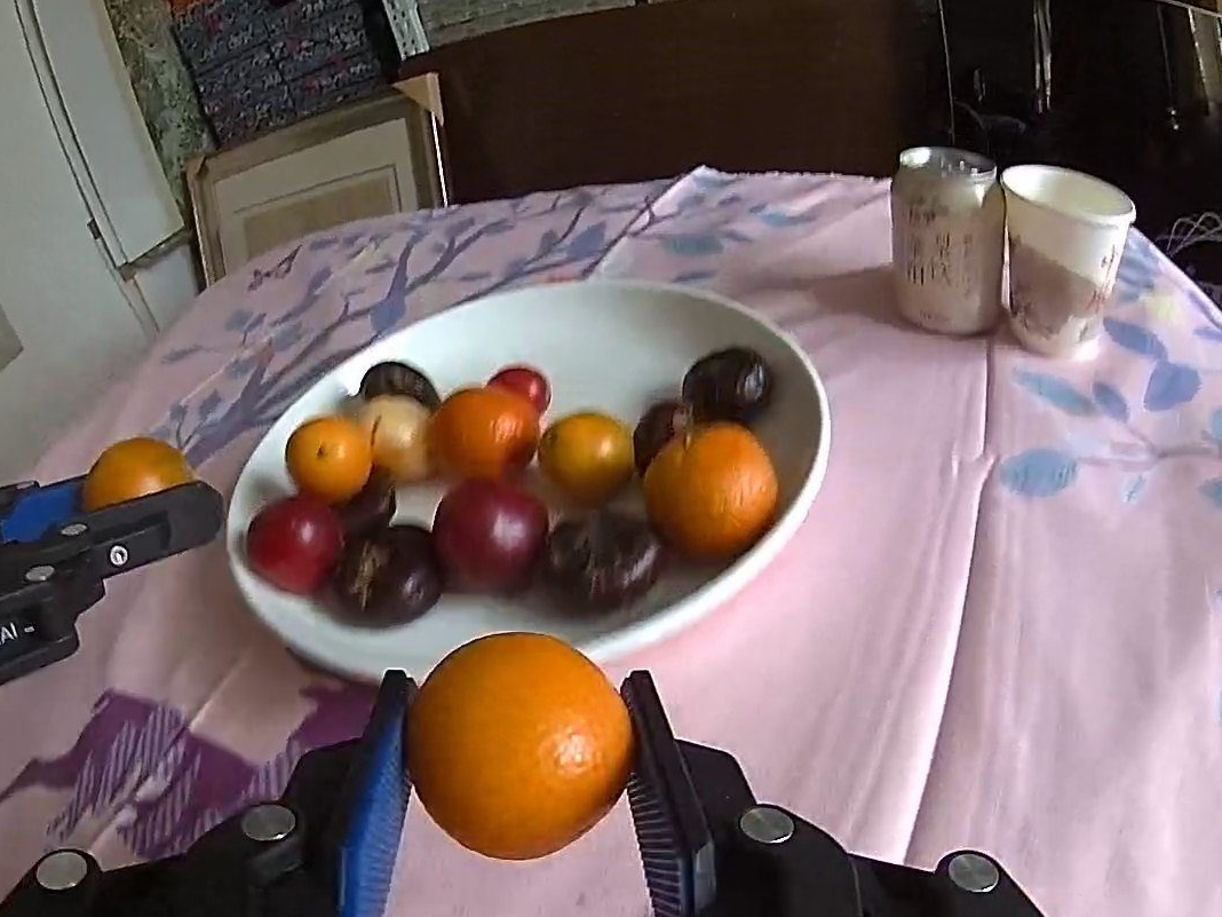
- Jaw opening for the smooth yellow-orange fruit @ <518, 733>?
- Looks like 34 mm.
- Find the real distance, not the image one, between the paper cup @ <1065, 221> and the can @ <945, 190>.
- They're about 64 mm apart.
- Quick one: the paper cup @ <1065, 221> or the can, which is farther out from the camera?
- The can, I'd say.
